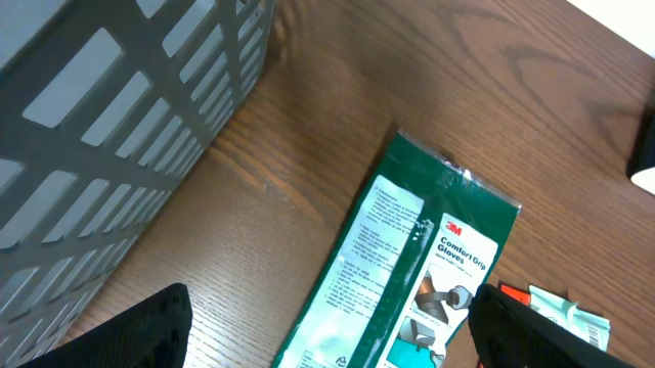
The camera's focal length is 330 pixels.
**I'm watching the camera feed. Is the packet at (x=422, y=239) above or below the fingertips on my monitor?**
Above.

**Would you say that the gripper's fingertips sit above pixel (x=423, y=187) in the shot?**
No.

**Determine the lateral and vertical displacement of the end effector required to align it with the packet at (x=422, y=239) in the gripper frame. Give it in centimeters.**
Right: 8.0 cm and down: 9.7 cm.

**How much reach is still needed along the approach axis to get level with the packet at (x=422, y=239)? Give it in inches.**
6.5 in.

